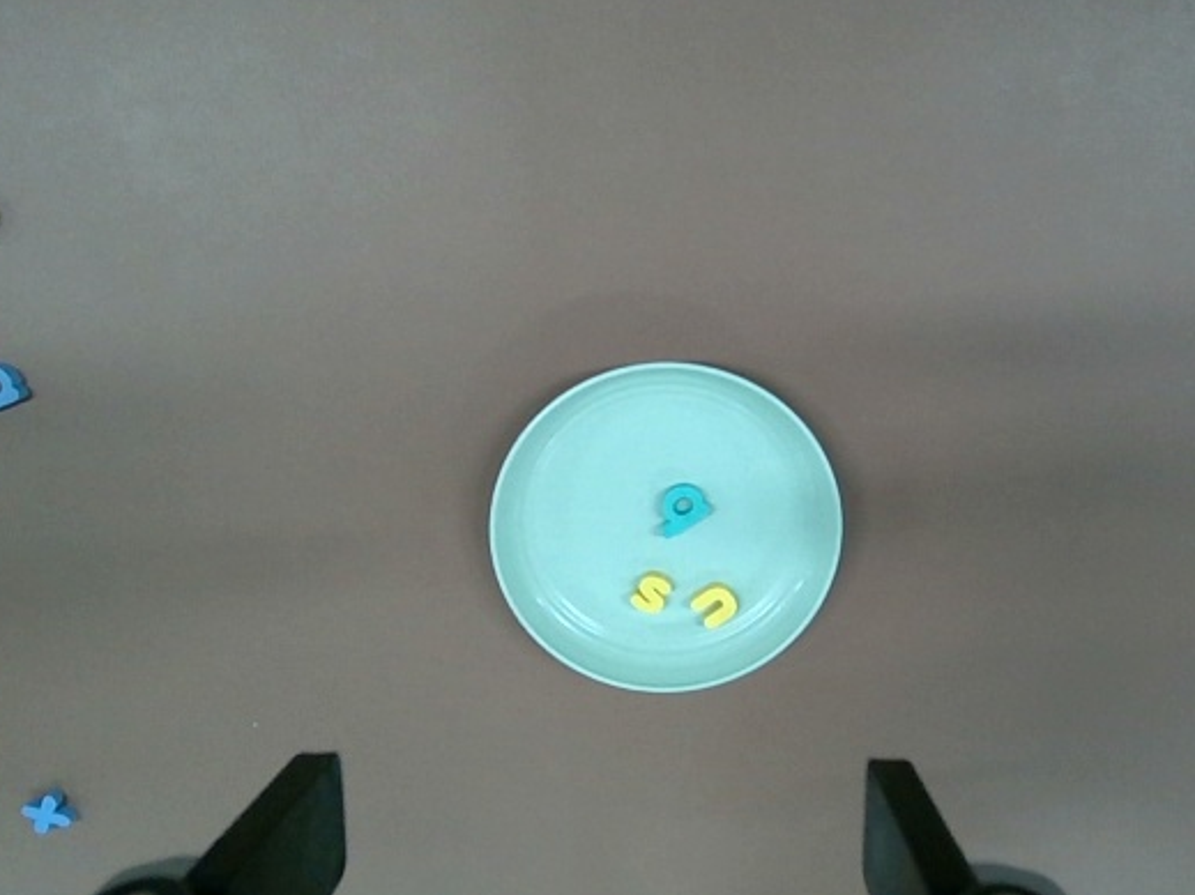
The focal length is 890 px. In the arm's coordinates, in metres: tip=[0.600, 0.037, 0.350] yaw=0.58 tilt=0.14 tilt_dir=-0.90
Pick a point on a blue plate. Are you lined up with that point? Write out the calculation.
Blue plate: at (673, 472)
Going straight down, the gripper lands at: (636, 405)
Offset right in the image ≈ 0.020 m
Offset up in the image ≈ -0.041 m
Image right, in the arm's axes = (cos(yaw), sin(yaw)) = (cos(0.58), sin(0.58)) = (0.836, 0.548)
Image up, in the arm's axes = (-sin(yaw), cos(yaw)) = (-0.548, 0.836)
Move = offset right × image right + offset up × image up = 0.020 × (0.836, 0.548) + (-0.041) × (-0.548, 0.836) = (0.039, -0.023) m
Target = tip + move = (0.600, 0.037) + (0.039, -0.023) = (0.639, 0.014) m
Distance to move = √(0.039² + (-0.023)²) = 0.045 m
Lined up (within 0.02 m)? 0.045 ≥ 0.02, so no
